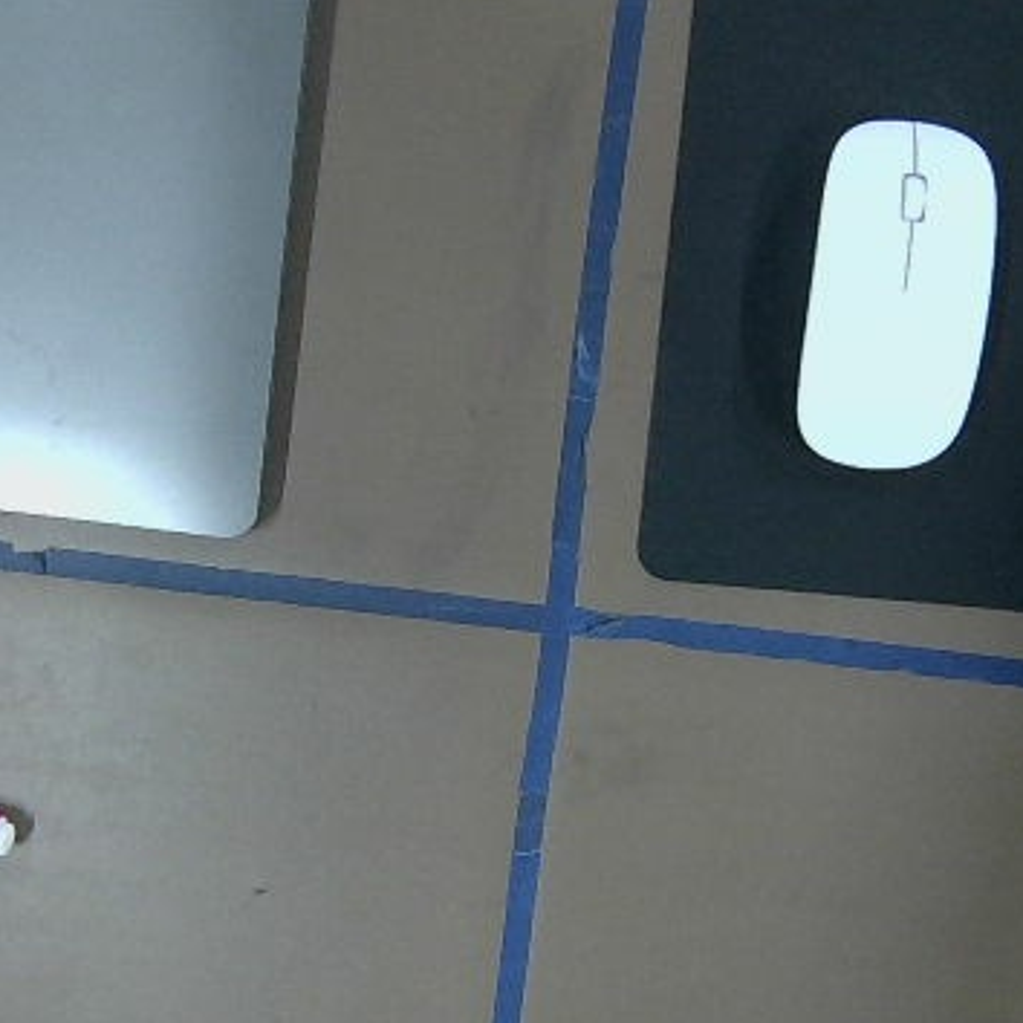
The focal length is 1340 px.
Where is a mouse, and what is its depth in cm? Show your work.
Location: (894, 330)
Edge pixels: (877, 468), (922, 121)
Size in the image = sqrt((922 - 877)^2 + (468 - 121)^2) = 350 px
Actual size ≈ 11.1 cm
Depth = focal length * actual size / size in the image = 1340 * 11.1 / 350 = 42.5 cm
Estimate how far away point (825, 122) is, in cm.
44.8
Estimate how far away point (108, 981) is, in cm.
48.6
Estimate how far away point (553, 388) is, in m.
0.459
